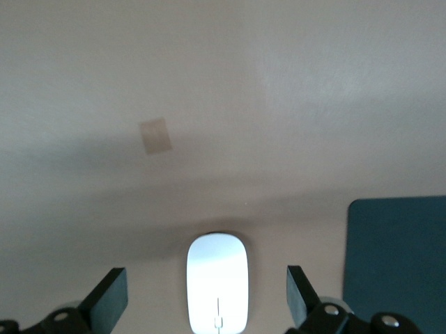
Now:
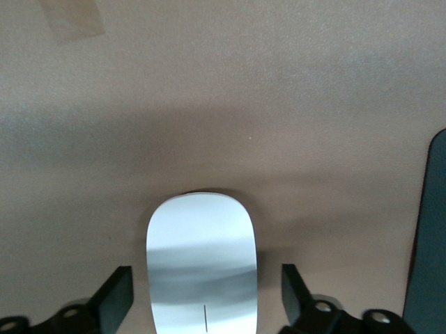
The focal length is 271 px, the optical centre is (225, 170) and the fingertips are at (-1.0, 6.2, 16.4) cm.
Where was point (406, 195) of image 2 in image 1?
[337, 237]
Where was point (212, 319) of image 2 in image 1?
[222, 307]
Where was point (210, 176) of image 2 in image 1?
[222, 222]
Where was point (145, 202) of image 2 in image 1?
[185, 237]
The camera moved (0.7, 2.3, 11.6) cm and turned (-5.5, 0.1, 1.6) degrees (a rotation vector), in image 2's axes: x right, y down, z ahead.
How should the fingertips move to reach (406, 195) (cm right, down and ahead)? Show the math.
In image 1: (337, 237)
Lens distortion: small
With the camera's turn undone = (337, 237) rotated by (5.5, -0.1, -1.6) degrees = (336, 207)
Disparity in x = 336 - 406 = -70 px
Pixels from centre = 336 - 225 = 111 px
Depth = (focal length * move right - pixels from centre * move ahead) / disparity = (271 * 0.7 - 111 * 11.6) / (-70) = (189.7 - 1287.6) / (-70) = -1097.9 / (-70) = 15.7 cm
Right of the camera = (x - centre x) * depth / focal length = (406 - 225) * 15.7 / 271 = 10.5 cm
Down from the camera = (y - centre y) * depth / focal length = (195 - 170) * 15.7 / 271 = 1.4 cm
From the fingertips = (right, down, depth) - fingertips = (10.5, 1.4, 15.7) - (-1.0, 6.2, 16.4) = (11.5, -4.8, -0.7) cm
Between the fingers? no
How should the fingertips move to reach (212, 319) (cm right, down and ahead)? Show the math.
In image 1: (222, 307)
Lens distortion: small
With the camera's turn undone = (222, 307) rotated by (5.5, -0.1, -1.6) degrees = (225, 276)
Disparity in y = 276 - 319 = -43 px
Pixels from centre = 276 - 170 = 106 px
Depth = (focal length * move down - pixels from centre * move ahead) / disparity = (271 * 2.3 - 106 * 11.6) / (-43) = (623.3 - 1229.6) / (-43) = -606.3 / (-43) = 14.1 cm
Right of the camera = (x - centre x) * depth / focal length = (212 - 225) * 14.1 / 271 = -0.7 cm
Down from the camera = (y - centre y) * depth / focal length = (319 - 170) * 14.1 / 271 = 7.8 cm
From the fingertips = (right, down, depth) - fingertips = (-0.7, 7.8, 14.1) - (-1.0, 6.2, 16.4) = (0.3, 1.6, -2.3) cm
Between the fingers? maybe
